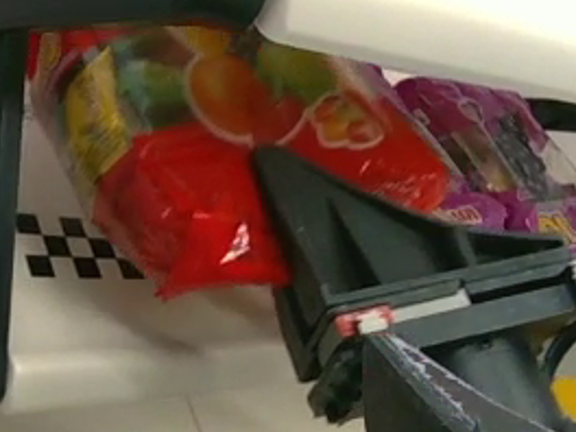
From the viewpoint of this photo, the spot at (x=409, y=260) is 31.8 centimetres away.
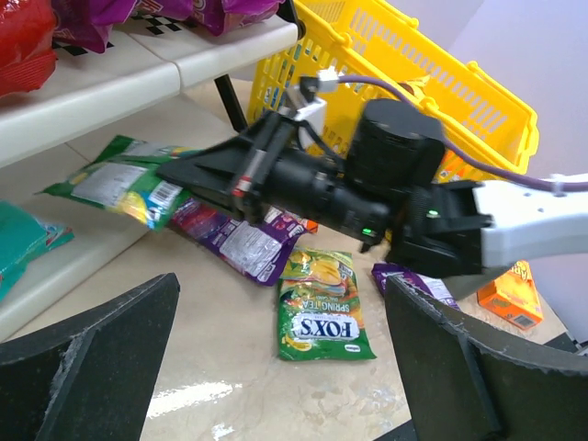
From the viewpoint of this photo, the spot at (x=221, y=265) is 46.8 centimetres away.
